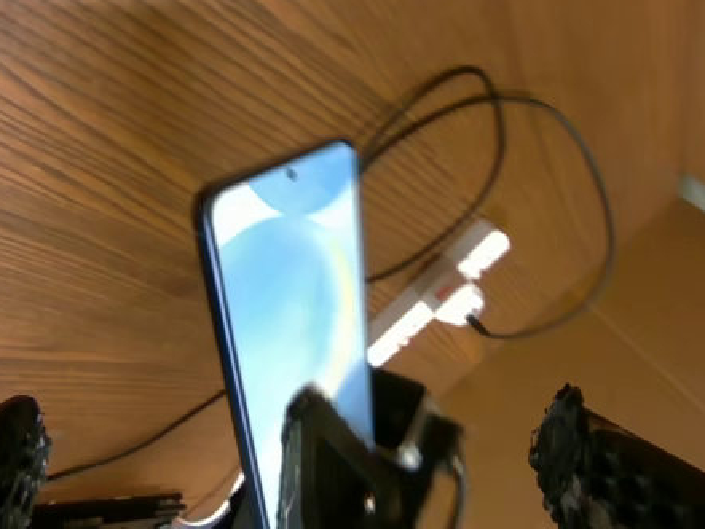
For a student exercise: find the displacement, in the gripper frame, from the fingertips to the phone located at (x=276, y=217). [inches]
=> Left: 0.3 in / up: 0.2 in / forward: 3.4 in.
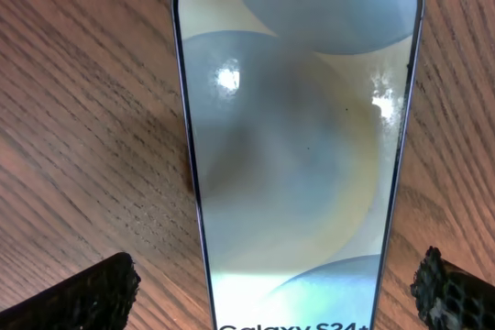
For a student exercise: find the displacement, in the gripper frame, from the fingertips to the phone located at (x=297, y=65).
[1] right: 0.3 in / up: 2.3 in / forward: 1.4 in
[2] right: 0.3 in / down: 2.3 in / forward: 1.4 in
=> 1
